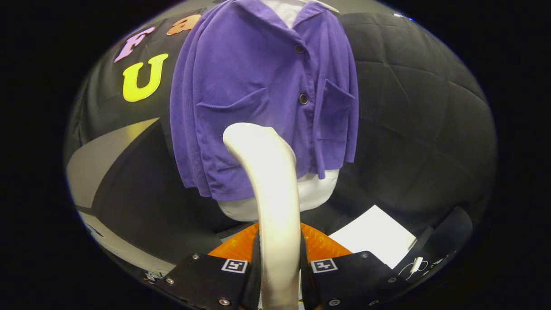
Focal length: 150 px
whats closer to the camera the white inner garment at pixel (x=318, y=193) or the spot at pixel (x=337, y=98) spot at pixel (x=337, y=98)
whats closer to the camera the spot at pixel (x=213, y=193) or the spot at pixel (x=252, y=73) spot at pixel (x=252, y=73)
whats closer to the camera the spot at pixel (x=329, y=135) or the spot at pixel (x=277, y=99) spot at pixel (x=277, y=99)
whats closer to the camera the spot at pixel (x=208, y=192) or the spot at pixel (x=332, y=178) spot at pixel (x=208, y=192)
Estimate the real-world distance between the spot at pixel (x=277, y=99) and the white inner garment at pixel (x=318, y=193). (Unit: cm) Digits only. 29.0
